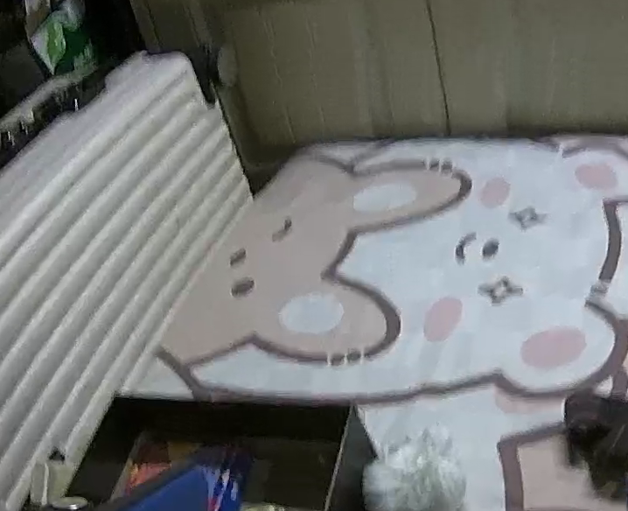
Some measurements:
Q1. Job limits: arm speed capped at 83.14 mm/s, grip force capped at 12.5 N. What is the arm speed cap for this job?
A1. 83.14 mm/s

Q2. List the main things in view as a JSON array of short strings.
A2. ["cartoon-print cover", "white ridged object", "open dark box", "blue item", "crumpled whitish bundle", "dark object at the right edge", "green and white item", "beige wall or panel"]

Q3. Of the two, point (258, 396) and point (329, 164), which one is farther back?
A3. point (329, 164)

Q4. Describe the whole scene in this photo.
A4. A surface covered with a cartoon animal print in white, pink and beige sits against a plain wall or panel. A white ridged object runs along the left side, and an open dark box with some colourful things in it is at the bottom. A crumpled whitish bundle lies beside the box, and a dark object is at the right edge.

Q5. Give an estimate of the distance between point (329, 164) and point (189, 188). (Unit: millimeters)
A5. 180 mm

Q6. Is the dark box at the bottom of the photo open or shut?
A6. Open at the top

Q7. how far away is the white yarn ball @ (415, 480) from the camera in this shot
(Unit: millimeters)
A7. 367 mm

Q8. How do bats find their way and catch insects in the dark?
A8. Many bats use echolocation, making high-pitched calls and listening for the echoes.

